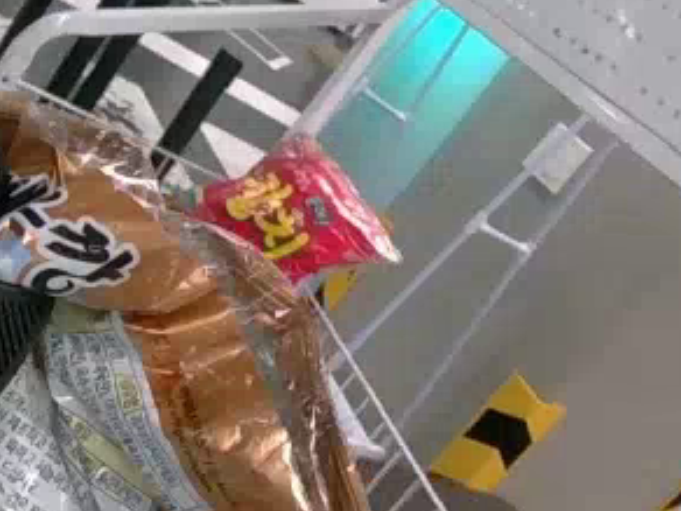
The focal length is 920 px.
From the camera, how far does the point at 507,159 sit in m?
2.035

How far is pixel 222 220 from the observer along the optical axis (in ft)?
2.335

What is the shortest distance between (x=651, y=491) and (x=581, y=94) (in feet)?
5.859

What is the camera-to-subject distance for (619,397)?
1866 mm

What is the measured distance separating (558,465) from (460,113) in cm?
88.1

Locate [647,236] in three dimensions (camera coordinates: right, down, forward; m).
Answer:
(0.571, -0.035, 1.714)

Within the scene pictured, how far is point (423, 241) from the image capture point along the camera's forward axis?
2.144 m

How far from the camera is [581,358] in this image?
173.7 centimetres

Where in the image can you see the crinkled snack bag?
(215, 400)

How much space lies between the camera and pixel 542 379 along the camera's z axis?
5.842ft

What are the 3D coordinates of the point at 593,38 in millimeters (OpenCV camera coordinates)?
(172, -148, 624)

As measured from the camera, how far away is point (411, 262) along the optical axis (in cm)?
214.6

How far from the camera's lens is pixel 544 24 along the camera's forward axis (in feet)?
2.167
